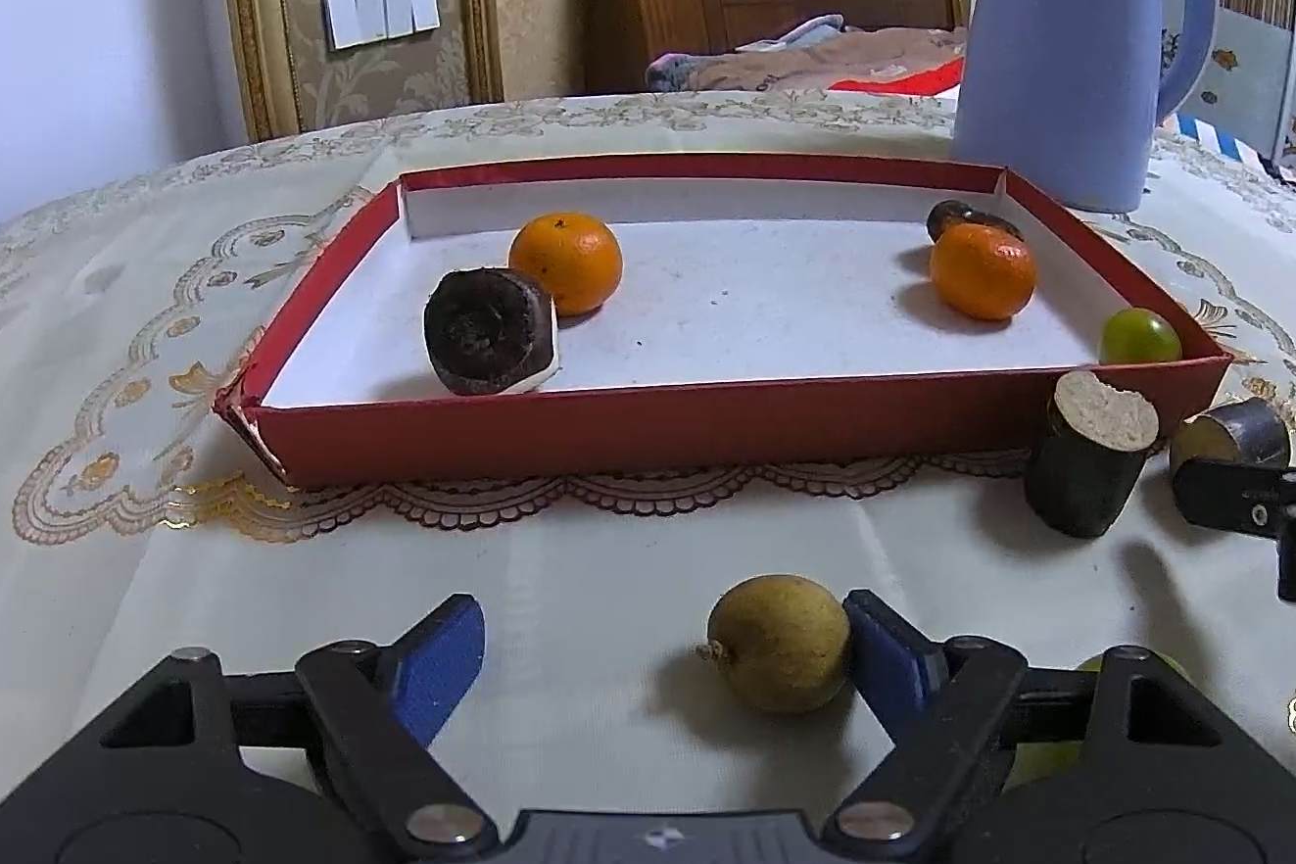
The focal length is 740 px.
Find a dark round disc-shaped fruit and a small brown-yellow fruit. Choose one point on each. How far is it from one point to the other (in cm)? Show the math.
Dark round disc-shaped fruit: at (486, 320), depth ≈ 21.4 cm
Small brown-yellow fruit: at (775, 635), depth ≈ 12.7 cm
Gap in the image plane ≈ 10.1 cm
Depth gap = 21.4 − 12.7 = 8.7 cm
Total distance = √(gap in the image plane² + depth gap²) = √(10.1² + 8.7²) = 13.3 cm
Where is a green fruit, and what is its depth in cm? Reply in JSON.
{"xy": [1134, 334], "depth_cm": 22.0}
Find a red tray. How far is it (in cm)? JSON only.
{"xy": [775, 320], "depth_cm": 27.1}
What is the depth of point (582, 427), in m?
0.187
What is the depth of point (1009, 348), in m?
0.256
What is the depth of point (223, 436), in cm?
21.0
